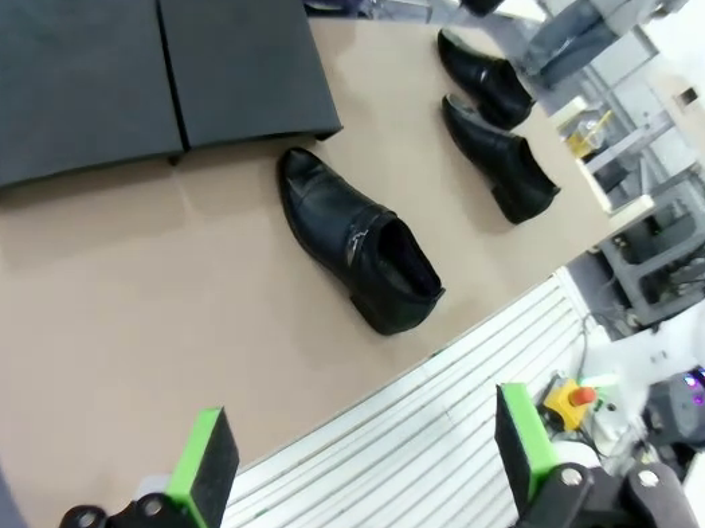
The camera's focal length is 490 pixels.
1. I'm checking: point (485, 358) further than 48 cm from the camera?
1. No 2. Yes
2. Yes
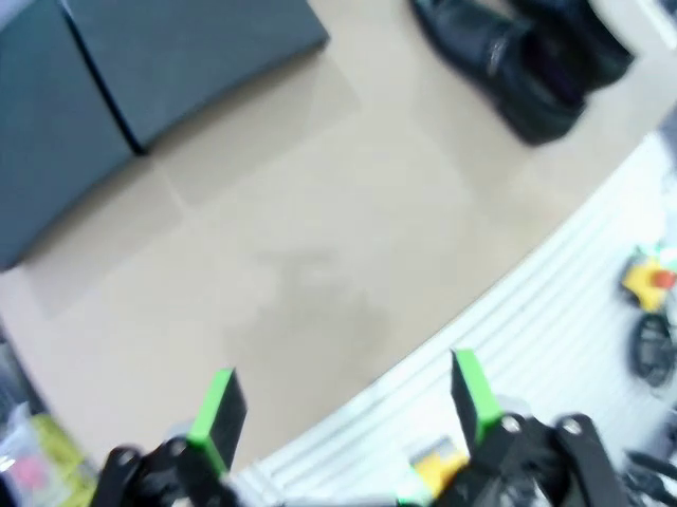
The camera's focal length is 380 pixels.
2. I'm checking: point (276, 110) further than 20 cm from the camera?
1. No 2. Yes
2. Yes
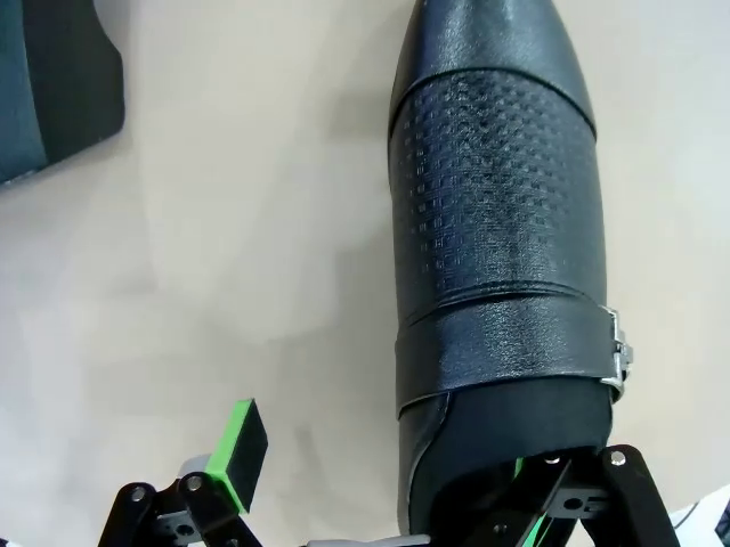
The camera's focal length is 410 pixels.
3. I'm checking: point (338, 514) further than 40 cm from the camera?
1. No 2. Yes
1. No
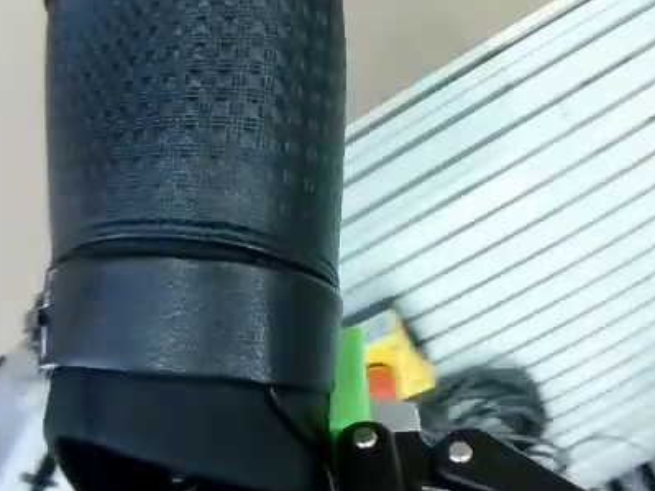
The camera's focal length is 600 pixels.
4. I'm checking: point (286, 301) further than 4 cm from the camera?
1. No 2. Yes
2. Yes
